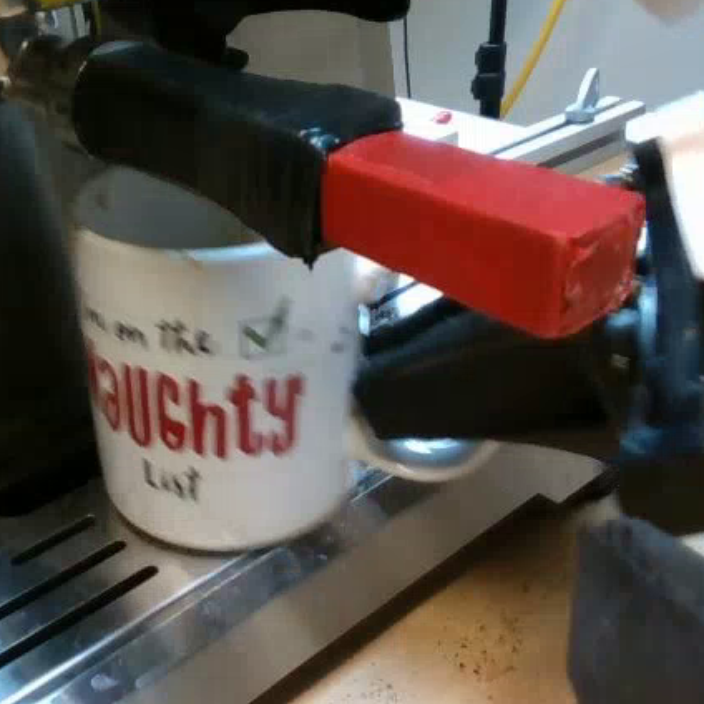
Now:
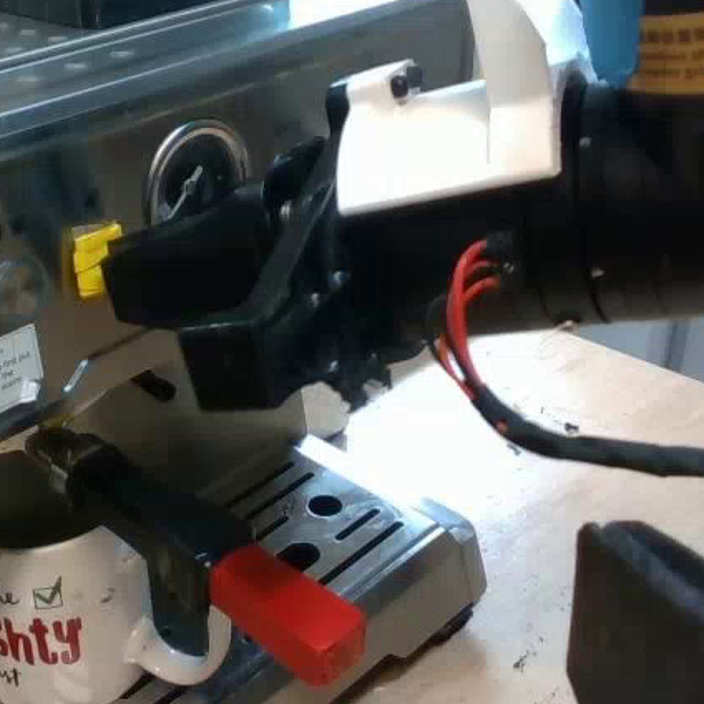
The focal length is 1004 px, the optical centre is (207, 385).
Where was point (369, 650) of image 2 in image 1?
[510, 487]
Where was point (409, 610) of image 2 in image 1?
hidden
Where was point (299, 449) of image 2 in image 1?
hidden
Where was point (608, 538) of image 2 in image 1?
on the gripper
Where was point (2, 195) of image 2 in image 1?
out of view
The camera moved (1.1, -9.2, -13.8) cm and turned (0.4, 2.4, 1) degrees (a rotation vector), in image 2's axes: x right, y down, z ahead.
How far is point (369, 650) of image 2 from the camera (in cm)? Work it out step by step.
Same point in image 1: (510, 487)
Lens distortion: small
With the camera's turn undone = (510, 487) rotated by (-0.4, -2.4, -1) degrees = (467, 488)
Parallax in y = 488 - 650 = -162 px
Pixels from centre = 488 - 385 = 103 px
Depth = (focal length · move down - pixels from centre · move ahead) / parallax = (1004 · (-9.2) - 103 · (-13.8)) / (-162) = (-9236.8 - (-1421.4)) / (-162) = -7815.4 / (-162) = 48.2 cm
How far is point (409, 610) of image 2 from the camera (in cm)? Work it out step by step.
Same point in image 1: hidden, so can't triangulate
Depth ≈ 49.8 cm
